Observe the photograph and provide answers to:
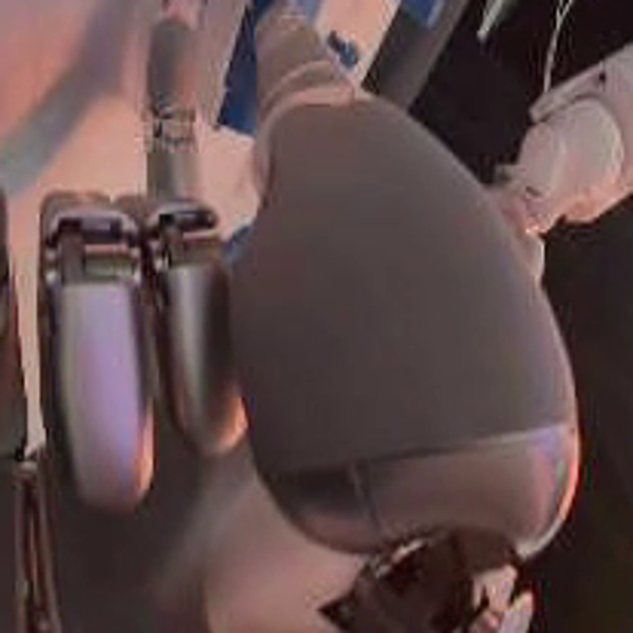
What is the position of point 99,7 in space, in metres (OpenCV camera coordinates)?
(-0.062, -0.069, 0.091)

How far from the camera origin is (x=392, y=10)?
29.7 centimetres

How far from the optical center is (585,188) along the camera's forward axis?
0.35 meters

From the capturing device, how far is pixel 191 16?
0.11m

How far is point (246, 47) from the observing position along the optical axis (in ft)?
0.42

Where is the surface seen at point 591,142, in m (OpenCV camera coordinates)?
(0.268, -0.111, 0.336)

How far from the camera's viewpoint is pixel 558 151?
346 mm

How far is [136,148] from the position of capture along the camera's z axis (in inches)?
5.93

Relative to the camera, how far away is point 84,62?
0.10 meters

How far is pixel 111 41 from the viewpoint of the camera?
0.340 ft

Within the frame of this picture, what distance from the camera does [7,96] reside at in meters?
0.09

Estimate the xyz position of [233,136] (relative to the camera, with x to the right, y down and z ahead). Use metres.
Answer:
(-0.045, -0.079, 0.213)
